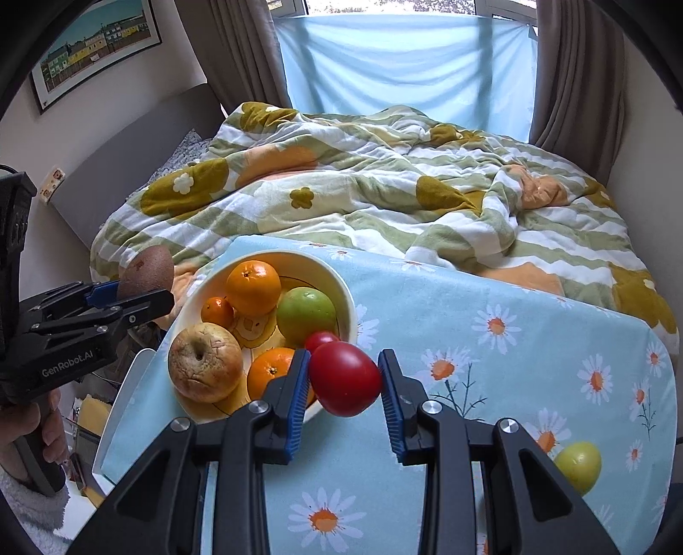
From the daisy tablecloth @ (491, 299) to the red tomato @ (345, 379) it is 217 mm.
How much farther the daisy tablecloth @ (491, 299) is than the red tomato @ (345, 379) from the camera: 148 mm.
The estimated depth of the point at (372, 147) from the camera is 743 mm.
